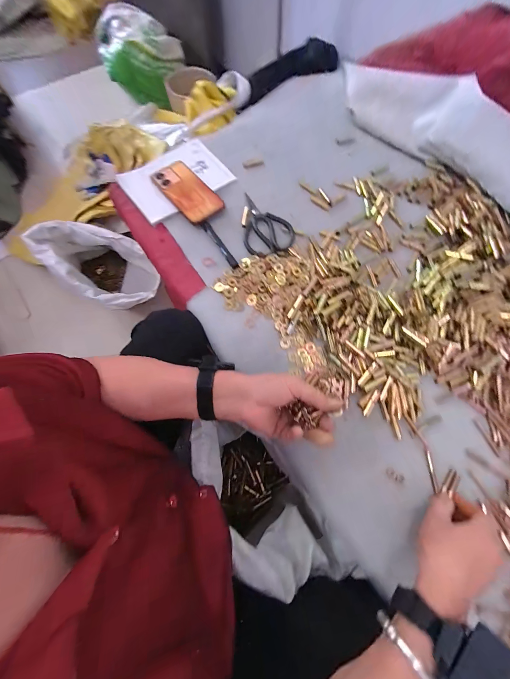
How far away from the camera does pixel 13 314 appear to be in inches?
33.01

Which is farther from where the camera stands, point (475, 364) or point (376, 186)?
point (376, 186)

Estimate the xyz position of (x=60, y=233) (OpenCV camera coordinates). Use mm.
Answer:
(-488, -265, 643)

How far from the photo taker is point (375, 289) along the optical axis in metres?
0.456

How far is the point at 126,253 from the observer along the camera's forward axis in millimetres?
692

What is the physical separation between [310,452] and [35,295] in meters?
0.990

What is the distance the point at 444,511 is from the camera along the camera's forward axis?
0.322 meters

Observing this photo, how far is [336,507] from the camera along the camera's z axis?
0.403 meters

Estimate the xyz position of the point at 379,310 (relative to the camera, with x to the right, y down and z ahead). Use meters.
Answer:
(0.208, -0.048, 0.428)

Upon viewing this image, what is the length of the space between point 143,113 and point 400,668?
1399 mm

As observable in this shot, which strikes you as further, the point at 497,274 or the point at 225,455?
the point at 225,455

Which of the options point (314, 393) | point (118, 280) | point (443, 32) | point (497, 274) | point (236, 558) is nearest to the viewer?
point (314, 393)

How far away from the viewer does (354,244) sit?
48.3cm

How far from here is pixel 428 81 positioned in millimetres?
518

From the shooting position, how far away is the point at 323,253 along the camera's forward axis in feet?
1.555

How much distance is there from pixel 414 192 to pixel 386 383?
1.341ft

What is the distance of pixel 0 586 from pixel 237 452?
46.9cm

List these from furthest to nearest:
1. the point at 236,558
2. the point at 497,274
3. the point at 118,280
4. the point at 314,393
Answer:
the point at 118,280
the point at 497,274
the point at 236,558
the point at 314,393

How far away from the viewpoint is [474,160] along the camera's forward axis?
50.5 centimetres

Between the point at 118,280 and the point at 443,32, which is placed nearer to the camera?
the point at 443,32

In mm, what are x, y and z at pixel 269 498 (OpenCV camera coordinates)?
(33, 351, 567)

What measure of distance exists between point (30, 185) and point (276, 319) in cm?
105.2

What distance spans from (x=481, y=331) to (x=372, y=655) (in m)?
0.433
